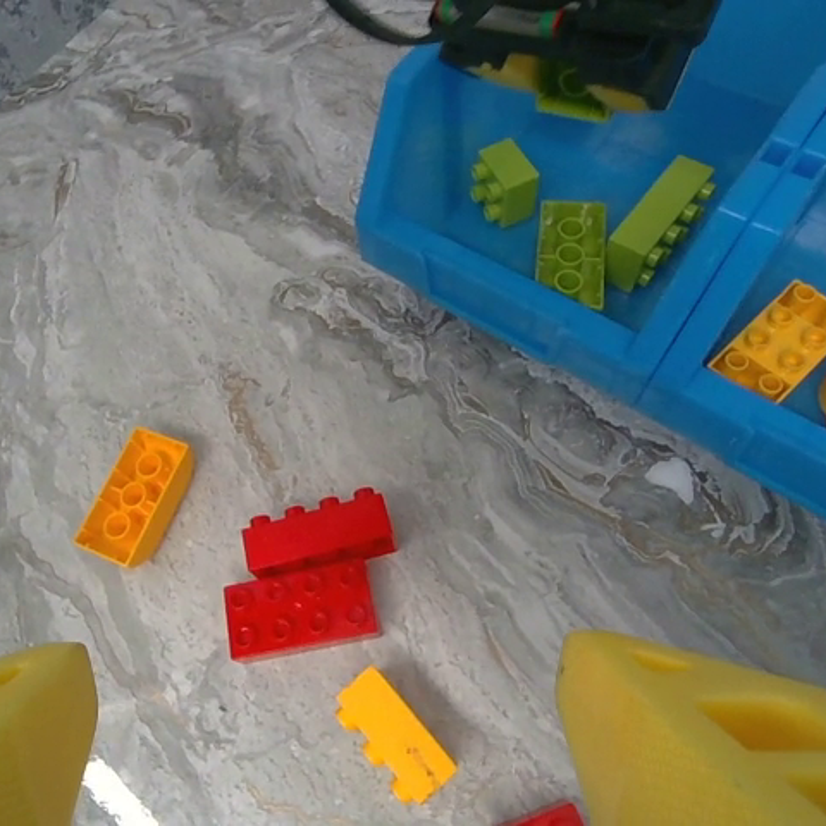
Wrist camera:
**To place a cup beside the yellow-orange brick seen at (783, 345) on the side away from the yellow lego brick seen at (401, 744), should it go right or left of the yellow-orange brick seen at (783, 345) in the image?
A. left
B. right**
B. right

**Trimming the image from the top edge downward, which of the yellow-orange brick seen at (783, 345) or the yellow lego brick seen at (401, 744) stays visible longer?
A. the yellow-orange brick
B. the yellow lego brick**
B. the yellow lego brick

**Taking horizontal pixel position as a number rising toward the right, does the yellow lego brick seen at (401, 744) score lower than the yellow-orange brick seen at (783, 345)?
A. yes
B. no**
A. yes

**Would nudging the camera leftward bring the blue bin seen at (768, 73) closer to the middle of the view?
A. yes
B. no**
B. no

